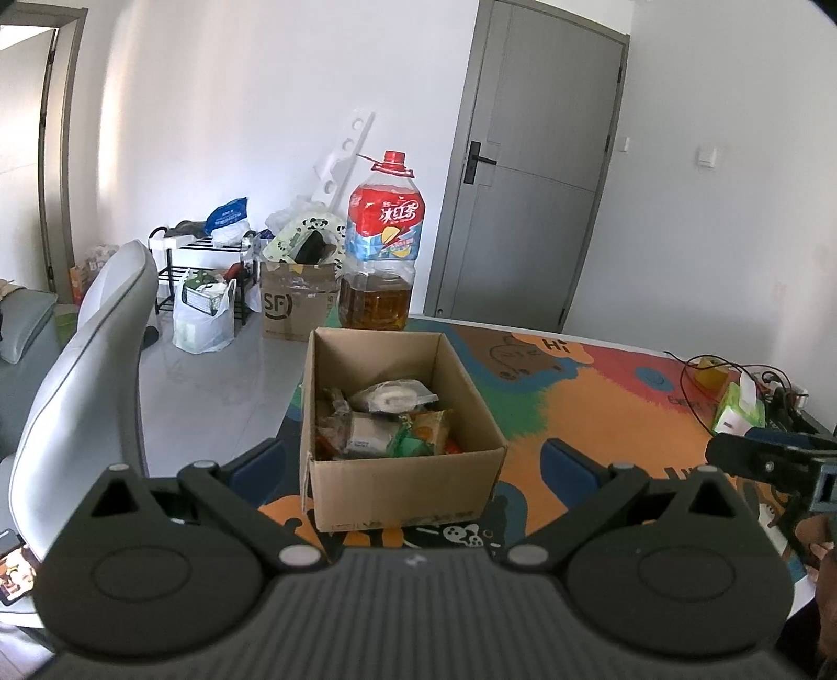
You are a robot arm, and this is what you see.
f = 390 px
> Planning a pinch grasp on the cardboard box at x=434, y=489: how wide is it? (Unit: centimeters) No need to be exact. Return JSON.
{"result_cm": 16}
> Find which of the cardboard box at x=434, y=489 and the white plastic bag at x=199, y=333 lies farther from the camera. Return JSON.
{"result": "white plastic bag"}
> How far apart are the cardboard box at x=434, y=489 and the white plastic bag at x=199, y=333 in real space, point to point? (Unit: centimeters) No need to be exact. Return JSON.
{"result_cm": 177}
